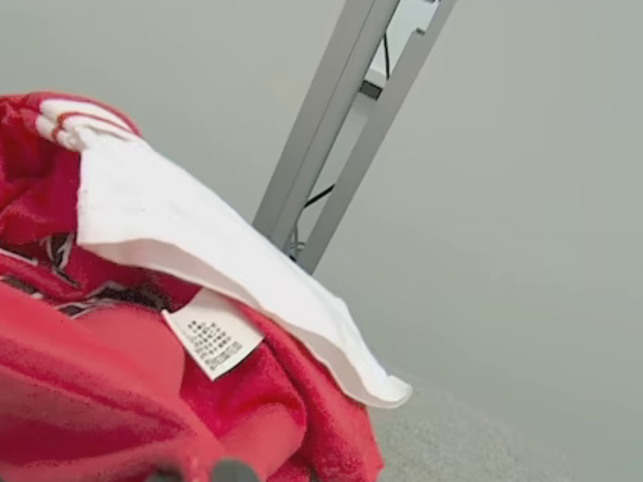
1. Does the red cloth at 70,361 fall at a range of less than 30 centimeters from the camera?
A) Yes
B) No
A
